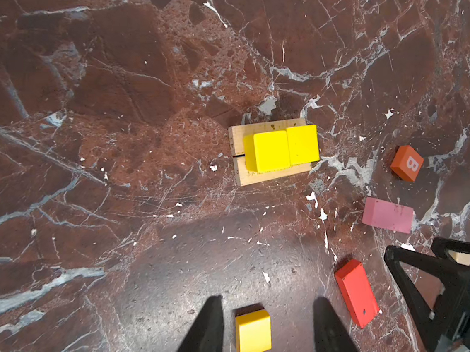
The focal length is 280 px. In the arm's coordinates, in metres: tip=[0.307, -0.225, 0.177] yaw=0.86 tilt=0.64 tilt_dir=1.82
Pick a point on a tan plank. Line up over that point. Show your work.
Tan plank: pixel (239, 131)
Where the gripper would land: (194, 225)
Gap right in the image ≈ 0.035 m
Gap up in the image ≈ 0.079 m
Image right, in the arm's axes = (cos(yaw), sin(yaw)) = (cos(0.86), sin(0.86)) = (0.652, 0.758)
Image up, in the arm's axes = (-sin(yaw), cos(yaw)) = (-0.758, 0.652)
Move = gap right × image right + gap up × image up = 0.035 × (0.652, 0.758) + 0.079 × (-0.758, 0.652) = (-0.037, 0.078) m
New position = tip + move = (0.307, -0.225) + (-0.037, 0.078) = (0.270, -0.147) m
Length of the move = √((-0.037)² + 0.078²) = 0.086 m
Lined up already (within 0.02 m)? 0.086 ≥ 0.02, so no
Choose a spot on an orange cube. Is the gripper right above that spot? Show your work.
Orange cube: pixel (407, 162)
Where the gripper would land: (194, 225)
Gap right in the image ≈ 0.241 m
Gap up in the image ≈ 0.054 m
Image right, in the arm's axes = (cos(yaw), sin(yaw)) = (cos(0.86), sin(0.86)) = (0.652, 0.758)
Image up, in the arm's axes = (-sin(yaw), cos(yaw)) = (-0.758, 0.652)
Move = gap right × image right + gap up × image up = 0.241 × (0.652, 0.758) + 0.054 × (-0.758, 0.652) = (0.116, 0.218) m
New position = tip + move = (0.307, -0.225) + (0.116, 0.218) = (0.423, -0.007) m
Length of the move = √(0.116² + 0.218²) = 0.247 m
Lined up (within 0.02 m)? 0.247 ≥ 0.02, so no
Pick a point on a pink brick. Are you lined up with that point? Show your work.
Pink brick: pixel (391, 216)
Where the gripper would land: (194, 225)
Gap right in the image ≈ 0.218 m
Gap up in the image ≈ -0.004 m
Image right, in the arm's axes = (cos(yaw), sin(yaw)) = (cos(0.86), sin(0.86)) = (0.652, 0.758)
Image up, in the arm's axes = (-sin(yaw), cos(yaw)) = (-0.758, 0.652)
Move = gap right × image right + gap up × image up = 0.218 × (0.652, 0.758) + (-0.004) × (-0.758, 0.652) = (0.145, 0.163) m
New position = tip + move = (0.307, -0.225) + (0.145, 0.163) = (0.452, -0.062) m
Length of the move = √(0.145² + 0.163²) = 0.218 m
Lined up (within 0.02 m)? 0.218 ≥ 0.02, so no
